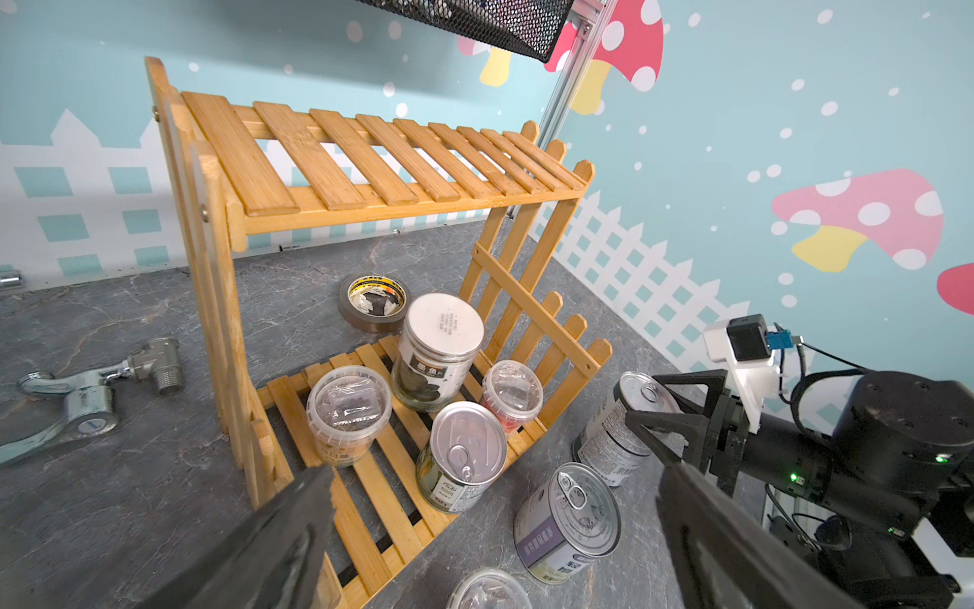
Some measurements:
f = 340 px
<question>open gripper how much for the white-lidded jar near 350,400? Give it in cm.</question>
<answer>6.7 cm, roughly.</answer>
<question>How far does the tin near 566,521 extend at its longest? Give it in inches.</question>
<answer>Looks like 4.2 in.</answer>
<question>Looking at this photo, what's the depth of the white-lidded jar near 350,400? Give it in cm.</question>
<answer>Maybe 30.1 cm.</answer>
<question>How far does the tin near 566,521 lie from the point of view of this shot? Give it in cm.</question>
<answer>The depth is 29.8 cm.</answer>
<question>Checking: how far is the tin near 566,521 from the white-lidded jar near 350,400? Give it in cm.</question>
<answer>Straight line: 21.5 cm.</answer>
